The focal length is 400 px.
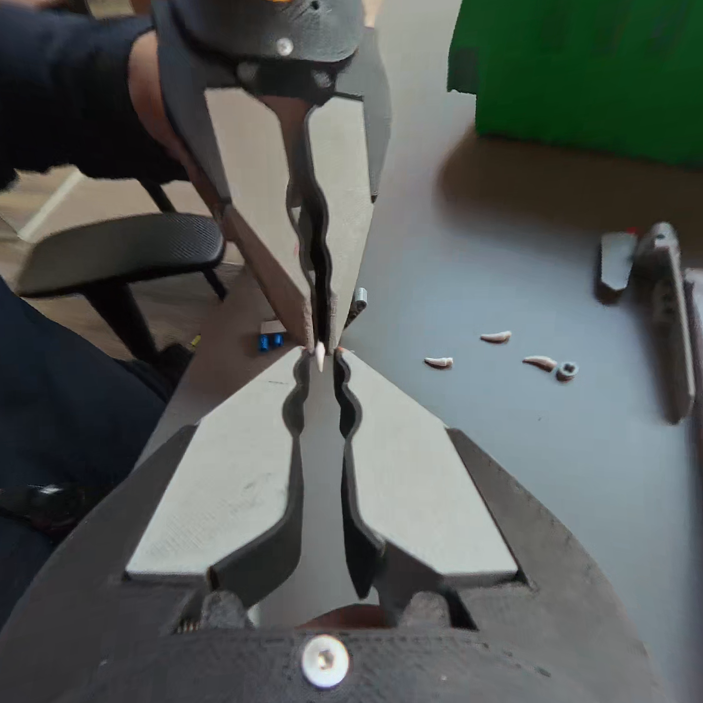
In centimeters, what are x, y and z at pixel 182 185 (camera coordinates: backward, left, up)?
(-169.0, 72.0, 69.4)

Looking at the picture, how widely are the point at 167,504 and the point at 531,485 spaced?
0.470ft

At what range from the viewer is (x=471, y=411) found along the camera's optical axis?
18.2cm

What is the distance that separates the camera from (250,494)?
0.242 ft

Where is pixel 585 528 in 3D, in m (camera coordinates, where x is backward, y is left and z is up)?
(-0.151, -0.088, -0.068)

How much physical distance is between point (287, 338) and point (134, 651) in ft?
0.582

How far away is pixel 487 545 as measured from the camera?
0.222ft

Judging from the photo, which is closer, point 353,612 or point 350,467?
point 350,467

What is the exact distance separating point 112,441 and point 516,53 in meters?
0.361

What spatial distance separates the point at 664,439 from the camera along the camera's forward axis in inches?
6.53

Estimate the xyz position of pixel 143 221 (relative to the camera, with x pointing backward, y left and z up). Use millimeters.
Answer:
(-433, 229, 141)

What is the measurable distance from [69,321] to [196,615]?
1.616 metres

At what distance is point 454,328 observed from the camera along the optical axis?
0.208 meters

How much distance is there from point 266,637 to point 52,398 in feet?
0.959

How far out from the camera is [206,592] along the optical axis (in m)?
0.057

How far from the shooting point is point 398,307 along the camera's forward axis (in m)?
0.220

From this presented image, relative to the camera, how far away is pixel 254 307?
0.234 meters

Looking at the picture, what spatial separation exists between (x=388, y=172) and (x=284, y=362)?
0.209 m

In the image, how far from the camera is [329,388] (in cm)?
19.8
